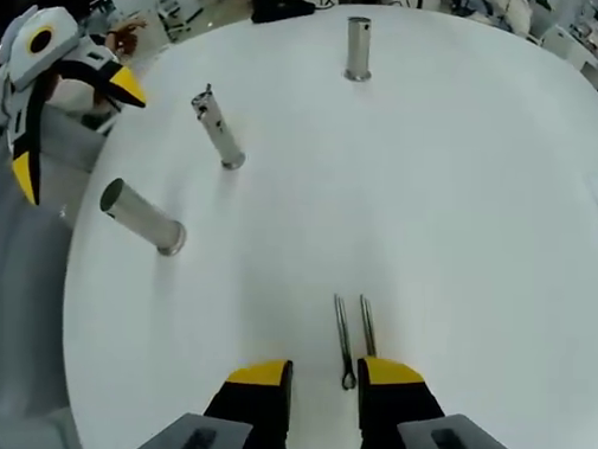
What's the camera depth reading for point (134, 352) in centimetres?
approximately 13.0 cm
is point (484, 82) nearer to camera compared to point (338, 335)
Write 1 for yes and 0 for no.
0
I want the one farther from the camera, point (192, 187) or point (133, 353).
point (192, 187)
